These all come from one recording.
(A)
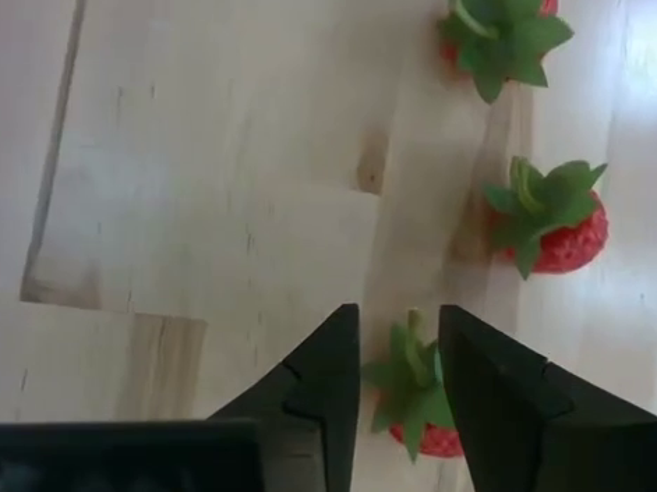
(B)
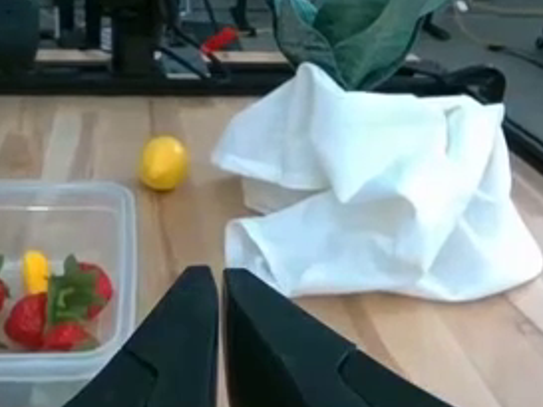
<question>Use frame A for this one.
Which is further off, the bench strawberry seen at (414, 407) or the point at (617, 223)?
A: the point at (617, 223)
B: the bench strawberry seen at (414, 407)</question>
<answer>A</answer>
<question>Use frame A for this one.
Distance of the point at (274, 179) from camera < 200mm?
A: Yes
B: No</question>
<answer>A</answer>
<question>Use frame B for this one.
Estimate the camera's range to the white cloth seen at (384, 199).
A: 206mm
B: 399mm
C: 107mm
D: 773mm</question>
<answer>B</answer>
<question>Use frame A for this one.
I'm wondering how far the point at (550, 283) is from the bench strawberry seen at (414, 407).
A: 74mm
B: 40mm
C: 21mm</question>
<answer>A</answer>
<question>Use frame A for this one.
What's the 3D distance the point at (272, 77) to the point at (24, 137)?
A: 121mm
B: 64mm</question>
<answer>B</answer>
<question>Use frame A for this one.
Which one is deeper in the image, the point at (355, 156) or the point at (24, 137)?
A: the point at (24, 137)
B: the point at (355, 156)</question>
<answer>B</answer>
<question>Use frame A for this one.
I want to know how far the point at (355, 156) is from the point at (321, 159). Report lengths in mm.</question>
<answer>11mm.</answer>
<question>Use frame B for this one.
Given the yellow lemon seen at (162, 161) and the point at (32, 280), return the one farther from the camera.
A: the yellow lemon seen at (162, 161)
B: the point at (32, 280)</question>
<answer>A</answer>
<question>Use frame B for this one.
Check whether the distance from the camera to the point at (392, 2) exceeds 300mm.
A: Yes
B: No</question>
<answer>A</answer>
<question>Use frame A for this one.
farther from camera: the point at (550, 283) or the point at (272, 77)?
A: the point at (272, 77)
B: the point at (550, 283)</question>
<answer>B</answer>
